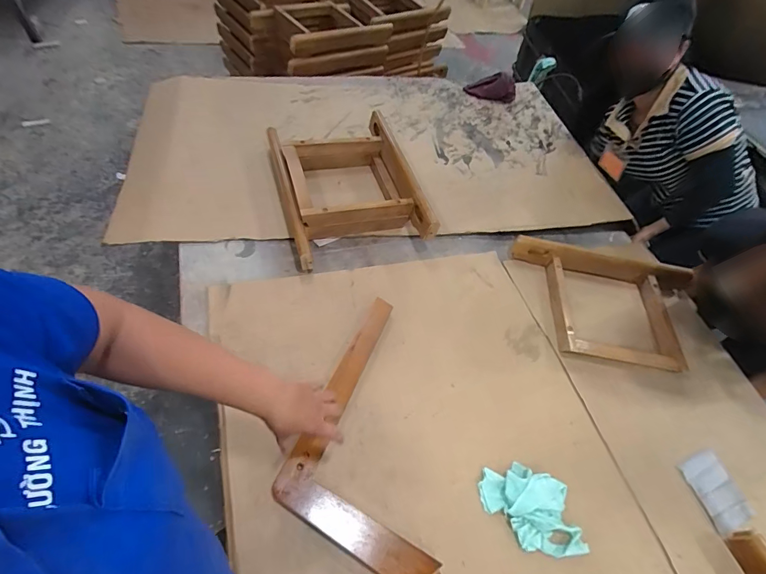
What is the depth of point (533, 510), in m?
0.72
